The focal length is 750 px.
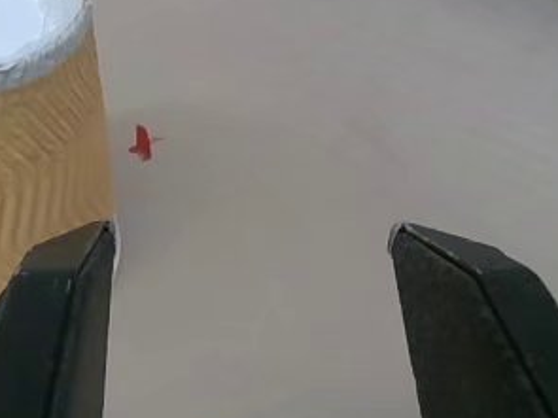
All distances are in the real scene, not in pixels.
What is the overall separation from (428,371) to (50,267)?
1.85 inches

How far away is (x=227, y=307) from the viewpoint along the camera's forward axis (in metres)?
0.21

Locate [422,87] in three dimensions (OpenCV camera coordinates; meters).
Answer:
(0.055, -0.047, 0.297)

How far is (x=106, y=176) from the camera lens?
0.19 metres

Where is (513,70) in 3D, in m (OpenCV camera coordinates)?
(0.094, -0.056, 0.316)

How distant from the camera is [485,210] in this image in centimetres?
25.9

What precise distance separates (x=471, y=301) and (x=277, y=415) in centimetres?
12.0

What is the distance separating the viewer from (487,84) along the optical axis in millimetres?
307

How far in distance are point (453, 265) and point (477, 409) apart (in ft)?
0.05

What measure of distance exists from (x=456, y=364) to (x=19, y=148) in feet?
0.34

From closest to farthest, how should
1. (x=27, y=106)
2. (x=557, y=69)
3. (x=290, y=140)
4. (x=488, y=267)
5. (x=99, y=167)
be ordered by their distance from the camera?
1. (x=488, y=267)
2. (x=27, y=106)
3. (x=99, y=167)
4. (x=290, y=140)
5. (x=557, y=69)

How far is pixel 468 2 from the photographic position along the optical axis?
1.128ft

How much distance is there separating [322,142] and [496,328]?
0.633 ft

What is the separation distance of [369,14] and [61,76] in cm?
19.9

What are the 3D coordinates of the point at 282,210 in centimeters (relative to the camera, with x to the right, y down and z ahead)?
(0.1, 0.0, 24.0)

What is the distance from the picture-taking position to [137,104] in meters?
0.26

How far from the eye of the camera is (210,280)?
0.708 ft

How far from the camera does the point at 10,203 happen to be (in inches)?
6.23

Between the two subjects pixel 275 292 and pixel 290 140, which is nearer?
pixel 275 292

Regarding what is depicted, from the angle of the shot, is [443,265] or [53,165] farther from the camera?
[53,165]

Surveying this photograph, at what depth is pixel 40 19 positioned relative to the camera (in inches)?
5.88

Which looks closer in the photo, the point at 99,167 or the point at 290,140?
the point at 99,167

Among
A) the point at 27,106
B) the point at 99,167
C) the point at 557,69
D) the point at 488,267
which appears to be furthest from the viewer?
the point at 557,69
